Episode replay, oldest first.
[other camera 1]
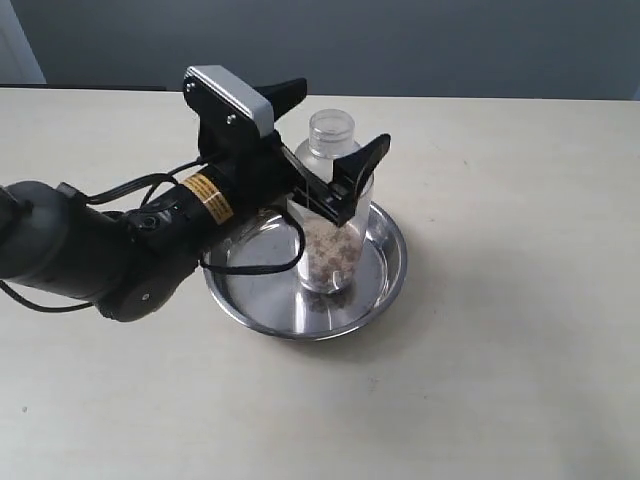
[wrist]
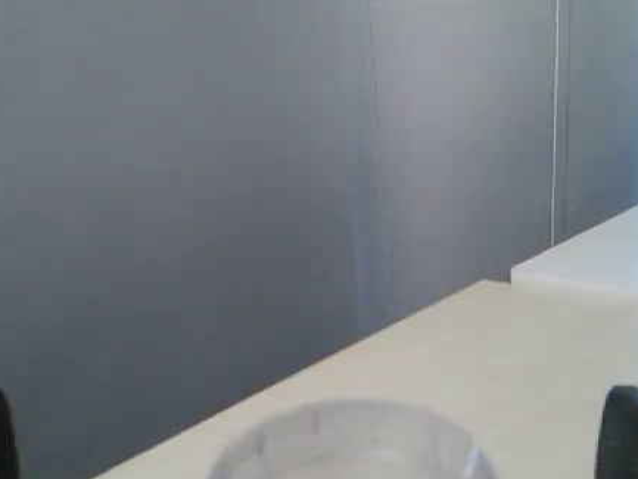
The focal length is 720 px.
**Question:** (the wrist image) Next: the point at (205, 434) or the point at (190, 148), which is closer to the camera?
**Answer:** point at (205, 434)

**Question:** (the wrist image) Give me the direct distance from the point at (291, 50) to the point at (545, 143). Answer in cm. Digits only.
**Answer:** 73.8

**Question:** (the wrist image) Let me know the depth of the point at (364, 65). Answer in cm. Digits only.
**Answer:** 112.7

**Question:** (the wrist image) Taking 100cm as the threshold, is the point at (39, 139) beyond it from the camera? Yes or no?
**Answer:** No.

